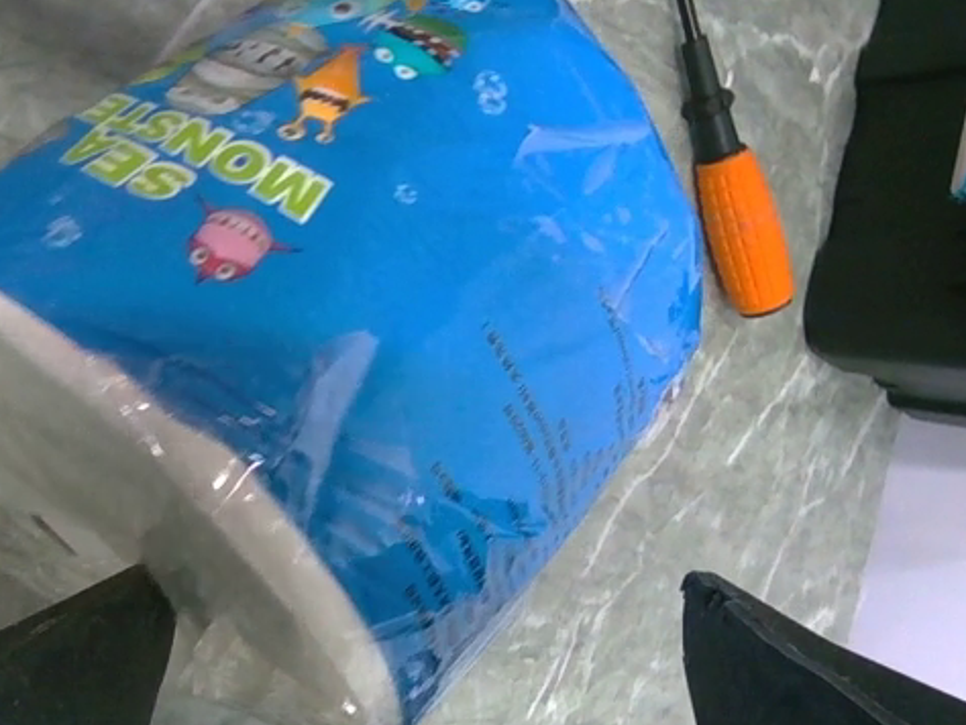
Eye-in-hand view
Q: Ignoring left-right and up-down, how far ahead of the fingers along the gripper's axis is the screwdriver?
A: 20.8 cm.
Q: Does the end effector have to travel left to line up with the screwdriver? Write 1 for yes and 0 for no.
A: 0
